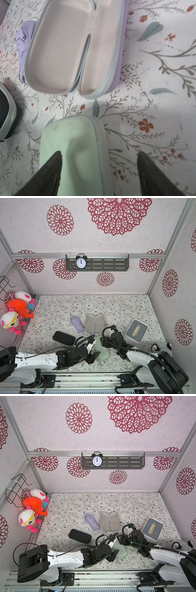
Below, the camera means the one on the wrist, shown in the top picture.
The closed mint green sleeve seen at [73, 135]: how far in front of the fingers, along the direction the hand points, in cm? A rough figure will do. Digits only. 2
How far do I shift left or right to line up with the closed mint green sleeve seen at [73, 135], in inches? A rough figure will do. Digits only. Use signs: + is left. 1
